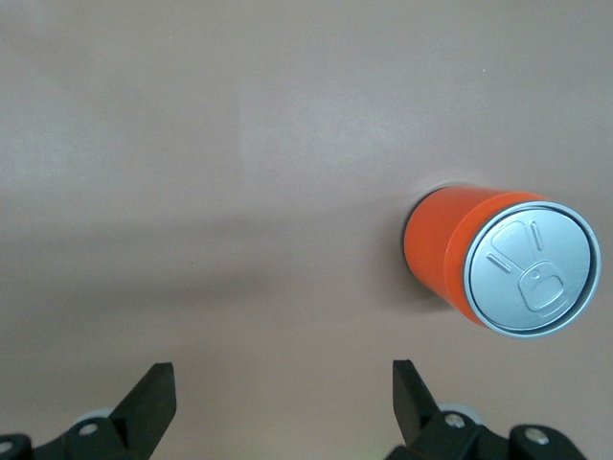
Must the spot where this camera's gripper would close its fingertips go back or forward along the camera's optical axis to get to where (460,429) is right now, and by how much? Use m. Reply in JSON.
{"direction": "back", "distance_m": 0.059}

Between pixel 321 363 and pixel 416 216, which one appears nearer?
pixel 416 216

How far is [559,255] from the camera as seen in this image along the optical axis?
1.405 feet

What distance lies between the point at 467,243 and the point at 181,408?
0.557 m

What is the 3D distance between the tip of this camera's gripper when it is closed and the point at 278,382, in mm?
538

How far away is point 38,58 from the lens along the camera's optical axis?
0.545 meters

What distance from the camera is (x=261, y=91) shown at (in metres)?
0.570

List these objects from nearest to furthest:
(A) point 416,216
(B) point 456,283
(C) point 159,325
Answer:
(B) point 456,283
(A) point 416,216
(C) point 159,325

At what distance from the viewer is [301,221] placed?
60.9 cm

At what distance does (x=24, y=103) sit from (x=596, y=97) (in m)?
0.898

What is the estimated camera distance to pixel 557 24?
0.575 meters

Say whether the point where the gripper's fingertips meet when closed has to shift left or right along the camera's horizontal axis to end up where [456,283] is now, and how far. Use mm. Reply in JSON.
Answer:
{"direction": "right", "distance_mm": 189}

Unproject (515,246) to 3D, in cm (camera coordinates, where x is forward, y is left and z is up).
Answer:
(42.3, -23.8, -1.8)

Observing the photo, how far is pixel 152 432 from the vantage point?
0.129 metres

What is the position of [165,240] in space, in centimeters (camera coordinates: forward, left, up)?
(60.2, 23.4, -1.4)

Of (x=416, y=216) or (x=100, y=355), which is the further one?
(x=100, y=355)

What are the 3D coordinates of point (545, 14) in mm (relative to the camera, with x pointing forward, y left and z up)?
(571, -368, 337)

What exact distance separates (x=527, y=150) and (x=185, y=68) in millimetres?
561

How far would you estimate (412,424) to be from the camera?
0.121 m

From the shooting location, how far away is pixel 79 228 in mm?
592

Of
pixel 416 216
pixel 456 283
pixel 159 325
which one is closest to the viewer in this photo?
pixel 456 283

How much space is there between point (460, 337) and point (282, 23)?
0.601 m

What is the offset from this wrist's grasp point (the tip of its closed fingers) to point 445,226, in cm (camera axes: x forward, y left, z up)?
(31.9, -19.0, 6.6)

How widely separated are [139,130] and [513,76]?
0.596 meters

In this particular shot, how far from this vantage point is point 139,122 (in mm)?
568

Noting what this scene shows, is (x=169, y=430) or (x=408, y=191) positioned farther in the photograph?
(x=169, y=430)

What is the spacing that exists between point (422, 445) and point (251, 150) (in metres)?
0.541
